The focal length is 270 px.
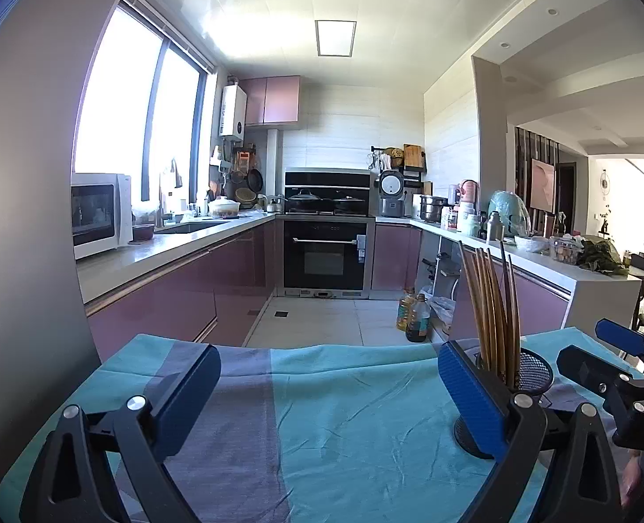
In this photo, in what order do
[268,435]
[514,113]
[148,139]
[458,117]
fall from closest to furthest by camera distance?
[268,435] → [148,139] → [458,117] → [514,113]

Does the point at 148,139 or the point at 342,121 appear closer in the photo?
the point at 148,139

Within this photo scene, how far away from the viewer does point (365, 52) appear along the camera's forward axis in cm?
179.6

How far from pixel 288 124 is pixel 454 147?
1.64 metres

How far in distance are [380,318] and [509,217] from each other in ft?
4.29

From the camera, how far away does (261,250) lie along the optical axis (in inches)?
82.63

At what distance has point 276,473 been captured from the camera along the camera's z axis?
0.20m

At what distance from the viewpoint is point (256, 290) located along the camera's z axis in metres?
1.90

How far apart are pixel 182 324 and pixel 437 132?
2687mm

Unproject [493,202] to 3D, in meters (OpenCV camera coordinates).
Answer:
(1.123, -0.394, 1.495)

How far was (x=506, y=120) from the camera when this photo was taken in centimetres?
152.0

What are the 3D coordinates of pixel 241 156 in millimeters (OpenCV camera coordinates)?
(-850, -1107, 2630)

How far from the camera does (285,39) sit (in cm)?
160.8

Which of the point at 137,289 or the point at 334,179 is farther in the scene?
the point at 334,179

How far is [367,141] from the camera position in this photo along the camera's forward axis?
9.044 feet

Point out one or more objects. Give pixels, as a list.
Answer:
- mesh cup [533,374]

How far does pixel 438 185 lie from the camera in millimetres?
2399

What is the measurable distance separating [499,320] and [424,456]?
171 mm
